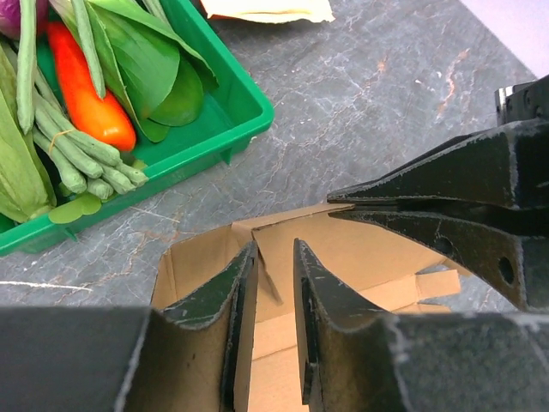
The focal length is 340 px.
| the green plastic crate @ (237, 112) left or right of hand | left |
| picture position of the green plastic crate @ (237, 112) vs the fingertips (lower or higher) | higher |
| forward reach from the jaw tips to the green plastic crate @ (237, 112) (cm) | 21 |
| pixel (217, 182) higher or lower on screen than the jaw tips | higher |
